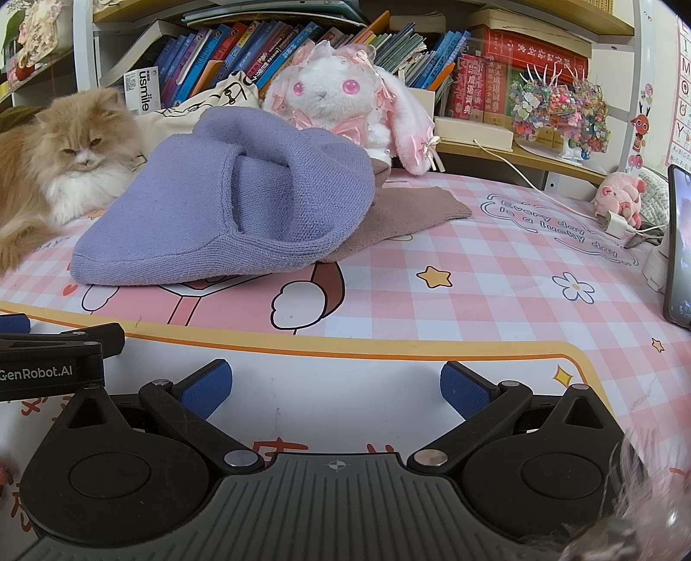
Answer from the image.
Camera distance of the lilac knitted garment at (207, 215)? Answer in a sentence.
Along the camera's viewing axis, the lilac knitted garment at (207, 215) is 18.7 cm out.
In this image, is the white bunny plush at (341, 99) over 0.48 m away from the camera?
Nope.
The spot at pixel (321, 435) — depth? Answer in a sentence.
The camera is separated from the spot at pixel (321, 435) by 12.9 cm.
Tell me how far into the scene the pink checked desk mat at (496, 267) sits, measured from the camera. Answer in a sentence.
The z-distance from the camera to the pink checked desk mat at (496, 267) is 23.1 cm.
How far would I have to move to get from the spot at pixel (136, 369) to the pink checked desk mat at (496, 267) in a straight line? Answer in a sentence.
The segment joining the spot at pixel (136, 369) and the pink checked desk mat at (496, 267) has a length of 25.7 cm.
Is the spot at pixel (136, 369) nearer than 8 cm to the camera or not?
Nope.
